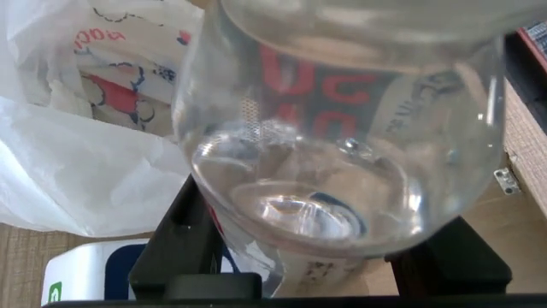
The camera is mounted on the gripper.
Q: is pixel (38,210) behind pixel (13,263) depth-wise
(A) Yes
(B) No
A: (B) No
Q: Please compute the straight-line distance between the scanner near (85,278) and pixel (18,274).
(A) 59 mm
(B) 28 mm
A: (A) 59 mm
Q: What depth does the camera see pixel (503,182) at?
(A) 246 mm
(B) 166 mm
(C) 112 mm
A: (A) 246 mm
